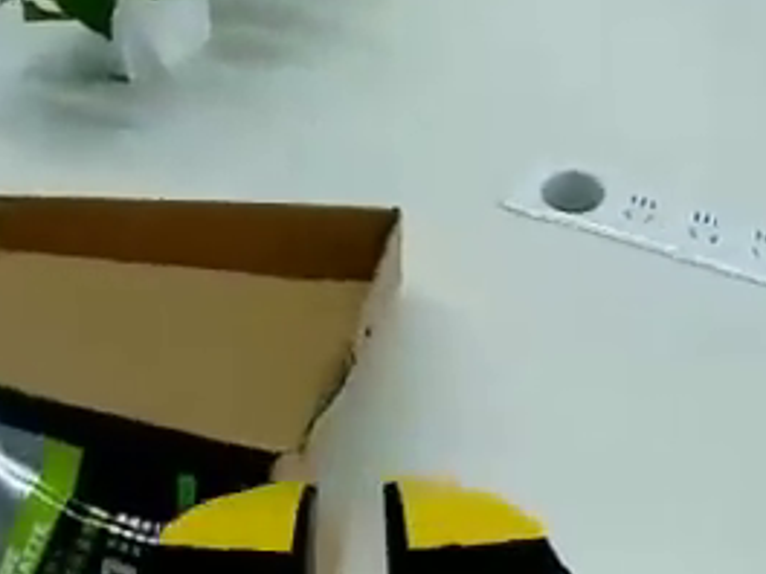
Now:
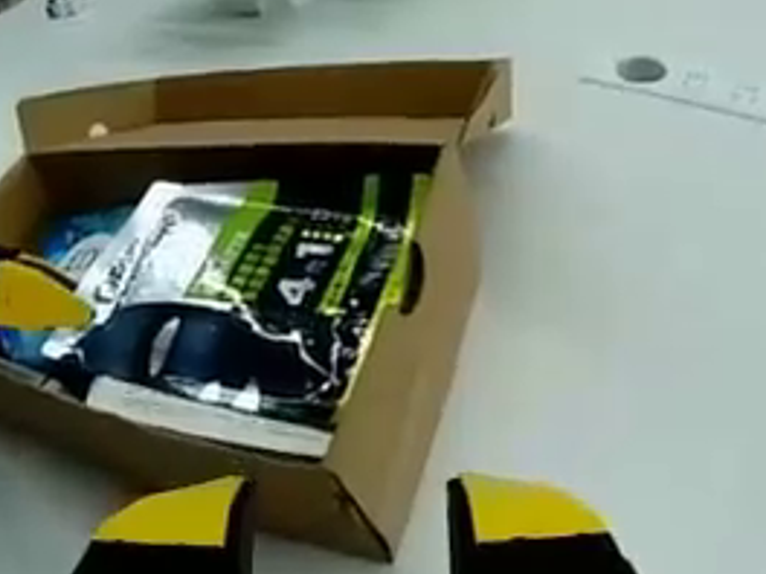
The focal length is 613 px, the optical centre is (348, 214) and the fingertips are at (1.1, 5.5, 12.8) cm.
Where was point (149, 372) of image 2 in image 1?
out of view
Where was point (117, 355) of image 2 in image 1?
out of view
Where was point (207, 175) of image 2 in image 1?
[14, 407]
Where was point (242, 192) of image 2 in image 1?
[40, 463]
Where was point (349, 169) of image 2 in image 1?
[162, 461]
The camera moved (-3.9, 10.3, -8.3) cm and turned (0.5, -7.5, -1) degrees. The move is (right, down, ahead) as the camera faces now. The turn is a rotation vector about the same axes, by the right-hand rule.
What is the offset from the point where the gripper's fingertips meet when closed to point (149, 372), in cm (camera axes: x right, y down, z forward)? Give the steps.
In image 1: out of view, so can't triangulate
Estimated depth ≈ 22.9 cm
Right of the camera ≈ -7.9 cm
Down from the camera ≈ 6.3 cm
Offset = (right, down, depth) − fingertips = (-7.9, 6.3, 22.9) − (1.1, 5.5, 12.8) = (-9.0, 0.8, 10.1) cm
If I closed now, would that point be between the fingertips? no
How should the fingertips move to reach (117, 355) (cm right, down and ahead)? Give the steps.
In image 1: out of view, so can't triangulate
Estimated depth ≈ 24.1 cm
Right of the camera ≈ -9.7 cm
Down from the camera ≈ 5.9 cm
Offset = (right, down, depth) − fingertips = (-9.7, 5.9, 24.1) − (1.1, 5.5, 12.8) = (-10.8, 0.4, 11.3) cm
If I closed now, would that point be between the fingertips? no
